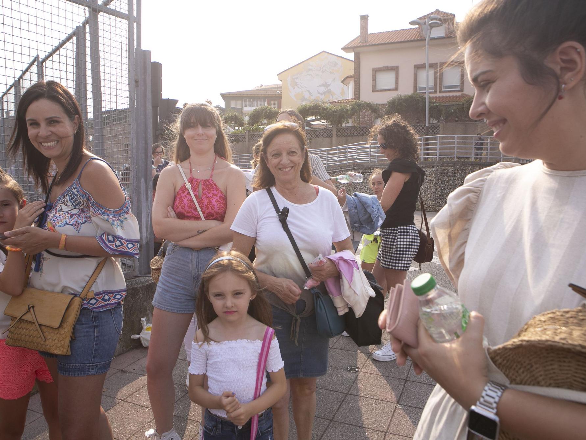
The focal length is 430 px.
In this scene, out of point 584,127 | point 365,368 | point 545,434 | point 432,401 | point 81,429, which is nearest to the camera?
point 545,434

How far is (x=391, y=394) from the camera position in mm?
3496

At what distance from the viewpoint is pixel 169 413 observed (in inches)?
110

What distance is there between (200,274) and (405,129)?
2670mm

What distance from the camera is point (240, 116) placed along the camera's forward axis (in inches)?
1439

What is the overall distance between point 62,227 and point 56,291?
0.34 m

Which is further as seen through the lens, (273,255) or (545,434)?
(273,255)

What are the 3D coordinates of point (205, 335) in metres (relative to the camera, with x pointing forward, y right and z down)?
(2.23, -0.46, 0.61)

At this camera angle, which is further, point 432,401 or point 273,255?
point 273,255

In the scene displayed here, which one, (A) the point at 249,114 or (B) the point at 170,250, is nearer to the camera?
(B) the point at 170,250

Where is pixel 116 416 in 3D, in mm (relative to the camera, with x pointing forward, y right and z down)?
(3198, -1330, 1479)

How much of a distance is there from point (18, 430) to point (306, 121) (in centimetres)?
3308

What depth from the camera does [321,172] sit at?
4258 millimetres

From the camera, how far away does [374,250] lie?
198 inches

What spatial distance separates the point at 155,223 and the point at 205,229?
0.39 meters

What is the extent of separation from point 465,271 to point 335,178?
177 inches

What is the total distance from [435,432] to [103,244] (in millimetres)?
1736

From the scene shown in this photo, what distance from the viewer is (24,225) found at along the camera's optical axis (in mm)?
2092

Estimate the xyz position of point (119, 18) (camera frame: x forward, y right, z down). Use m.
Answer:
(4.20, -1.72, -1.99)

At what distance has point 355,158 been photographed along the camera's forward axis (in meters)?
23.5

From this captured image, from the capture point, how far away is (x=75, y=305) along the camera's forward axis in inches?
82.1

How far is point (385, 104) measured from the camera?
3320cm

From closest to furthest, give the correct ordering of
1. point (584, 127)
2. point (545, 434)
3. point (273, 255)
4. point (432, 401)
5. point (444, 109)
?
point (545, 434), point (584, 127), point (432, 401), point (273, 255), point (444, 109)
